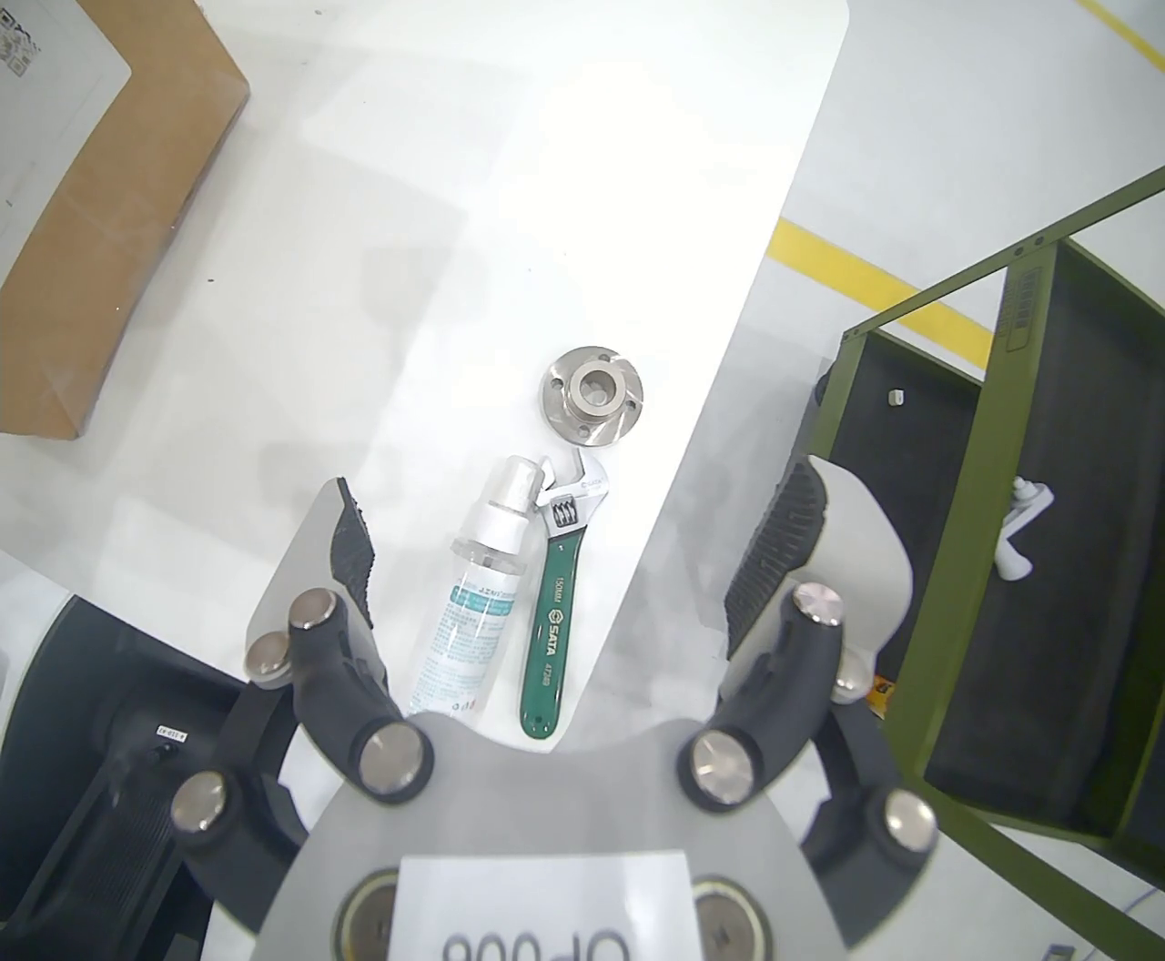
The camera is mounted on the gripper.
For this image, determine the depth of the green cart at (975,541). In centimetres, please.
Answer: 43.2 cm
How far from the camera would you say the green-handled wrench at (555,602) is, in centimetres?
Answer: 23.4 cm
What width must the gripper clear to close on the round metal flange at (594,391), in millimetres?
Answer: 57 mm
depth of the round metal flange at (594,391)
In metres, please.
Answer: 0.246 m
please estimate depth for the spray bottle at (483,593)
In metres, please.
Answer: 0.205 m
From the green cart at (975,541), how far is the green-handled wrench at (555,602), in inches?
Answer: 19.1 in
